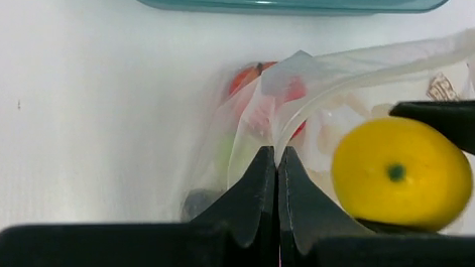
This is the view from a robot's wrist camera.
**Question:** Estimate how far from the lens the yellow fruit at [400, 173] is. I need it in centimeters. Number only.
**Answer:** 15.7

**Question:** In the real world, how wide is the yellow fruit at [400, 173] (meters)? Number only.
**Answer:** 0.061

